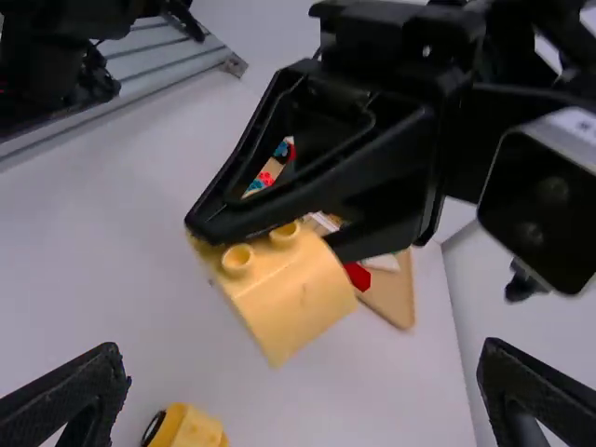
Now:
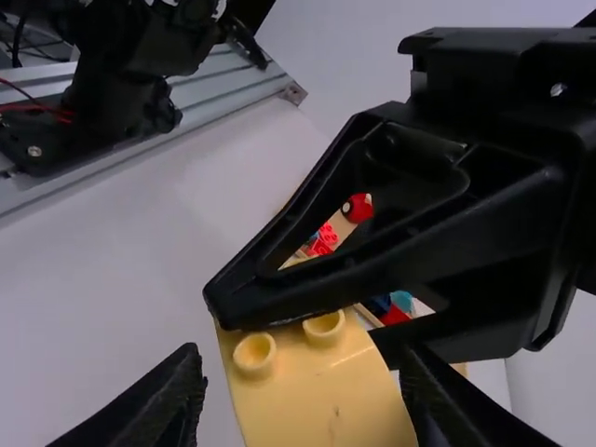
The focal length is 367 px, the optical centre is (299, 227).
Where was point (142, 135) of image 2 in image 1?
[81, 105]
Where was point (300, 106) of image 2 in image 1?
[242, 78]
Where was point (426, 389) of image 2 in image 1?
on the gripper
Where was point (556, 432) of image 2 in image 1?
hidden
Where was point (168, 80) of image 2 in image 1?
[101, 50]
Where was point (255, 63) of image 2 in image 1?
[192, 36]
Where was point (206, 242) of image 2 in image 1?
[157, 206]
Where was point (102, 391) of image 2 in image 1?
[68, 340]
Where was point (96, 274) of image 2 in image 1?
[49, 237]
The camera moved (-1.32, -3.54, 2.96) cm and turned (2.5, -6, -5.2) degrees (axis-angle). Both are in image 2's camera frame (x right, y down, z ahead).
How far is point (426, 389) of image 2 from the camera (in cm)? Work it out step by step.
In image 1: it moves with the camera, so can't triangulate
Depth by eye ≈ 7.5 cm
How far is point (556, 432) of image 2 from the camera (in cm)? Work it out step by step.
In image 1: hidden, so can't triangulate
Depth by eye ≈ 54.4 cm
